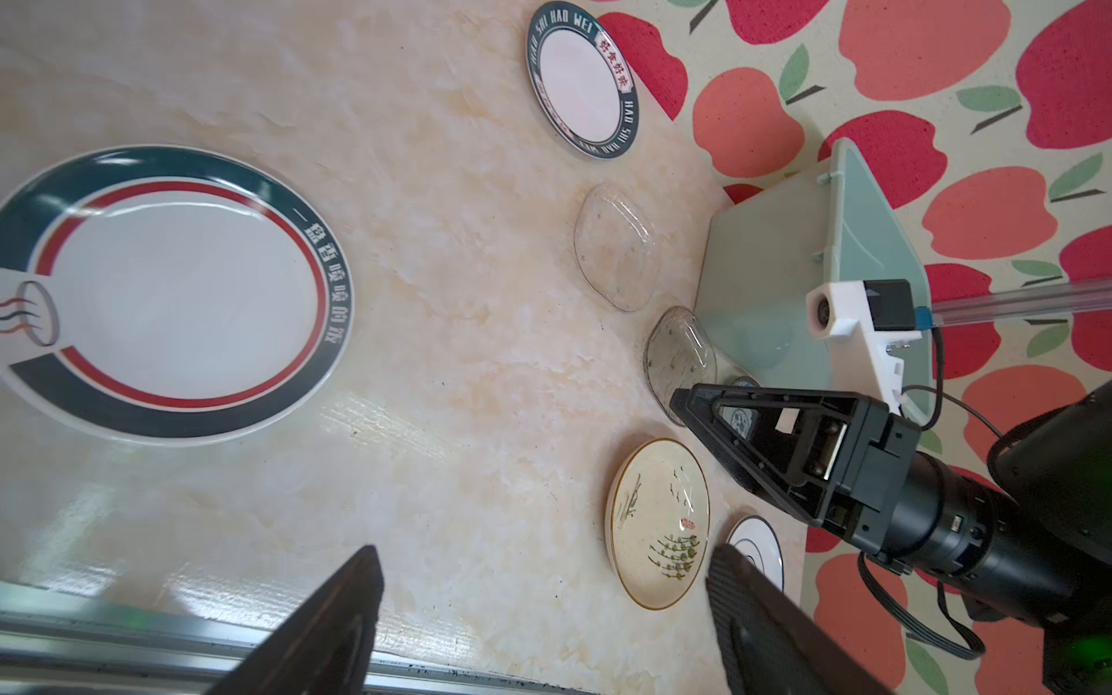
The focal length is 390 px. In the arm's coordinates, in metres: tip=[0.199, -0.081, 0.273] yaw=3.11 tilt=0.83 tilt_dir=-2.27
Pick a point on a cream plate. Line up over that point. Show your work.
Cream plate: at (658, 503)
Where the gripper would land: (354, 454)
Gap right in the image ≈ 0.353 m
Gap up in the image ≈ -0.078 m
Image right, in the arm's axes = (cos(yaw), sin(yaw)) = (cos(3.11), sin(3.11)) = (-1.000, 0.032)
Image up, in the arm's axes = (-sin(yaw), cos(yaw)) = (-0.032, -1.000)
Move = gap right * image right + gap up * image up = 0.353 * (-1.000, 0.032) + (-0.078) * (-0.032, -1.000) = (-0.351, 0.089) m
Target = tip + move = (0.199, -0.081) + (-0.351, 0.089) = (-0.152, 0.008) m
Distance to move = sqrt((-0.351)^2 + 0.089^2) = 0.362 m
Lined up before moving (within 0.02 m)? 0.362 >= 0.02, so no
